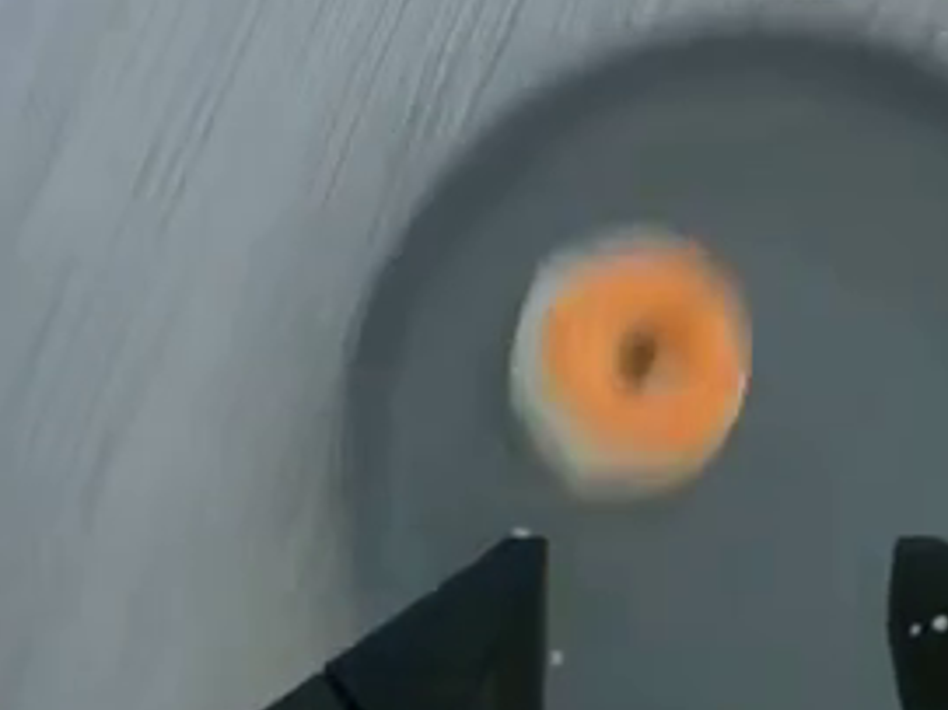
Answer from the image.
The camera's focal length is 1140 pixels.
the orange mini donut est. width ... 50 mm.
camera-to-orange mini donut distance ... 241 mm.
